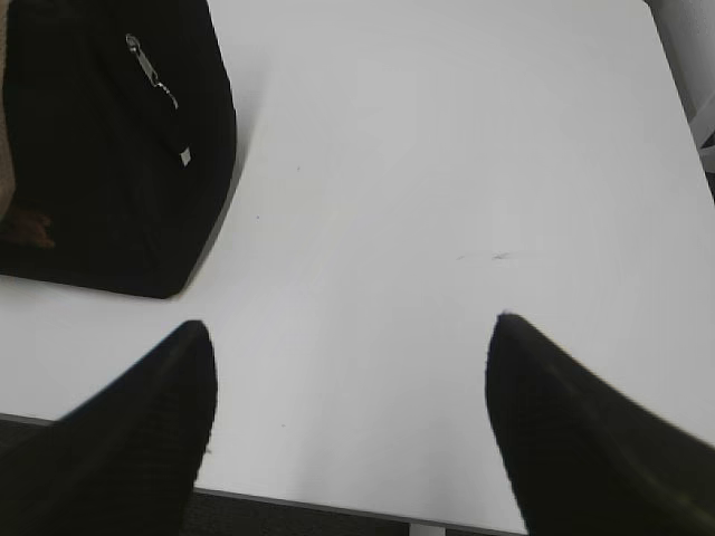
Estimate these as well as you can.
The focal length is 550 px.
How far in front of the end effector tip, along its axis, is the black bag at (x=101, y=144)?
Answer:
7 in
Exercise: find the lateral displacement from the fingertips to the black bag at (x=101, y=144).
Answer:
Left by 5 in
